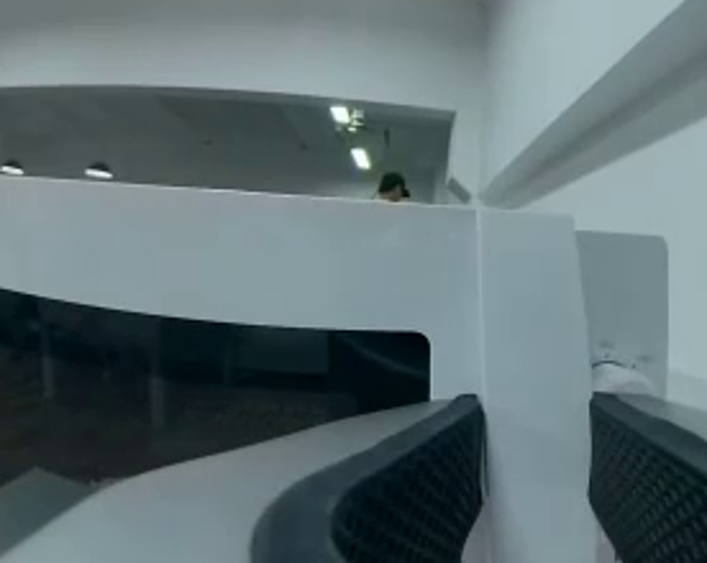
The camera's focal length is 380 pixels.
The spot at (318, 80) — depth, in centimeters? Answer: That's 267.2 cm.
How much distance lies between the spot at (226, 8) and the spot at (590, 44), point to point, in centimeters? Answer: I get 295.8 cm.
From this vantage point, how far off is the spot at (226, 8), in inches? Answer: 108.4 in or so.
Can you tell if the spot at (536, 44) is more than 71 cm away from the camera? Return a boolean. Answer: True
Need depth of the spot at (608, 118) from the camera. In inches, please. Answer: Maybe 37.4 in.
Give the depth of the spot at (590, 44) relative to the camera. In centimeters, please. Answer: Around 76.9 cm.
